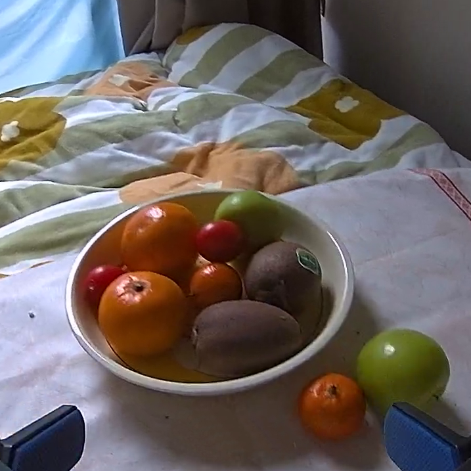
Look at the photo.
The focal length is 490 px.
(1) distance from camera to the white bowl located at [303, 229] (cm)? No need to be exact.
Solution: Close to 38 centimeters.
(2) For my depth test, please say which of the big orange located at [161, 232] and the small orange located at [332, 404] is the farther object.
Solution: The big orange sits farther back.
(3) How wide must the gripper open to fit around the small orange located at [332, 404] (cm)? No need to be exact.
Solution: I'd say 4 centimeters.
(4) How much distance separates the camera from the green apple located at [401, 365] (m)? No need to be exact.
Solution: I'd estimate 0.26 meters.
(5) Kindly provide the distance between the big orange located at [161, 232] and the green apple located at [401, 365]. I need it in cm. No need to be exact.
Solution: I get 18 centimeters.
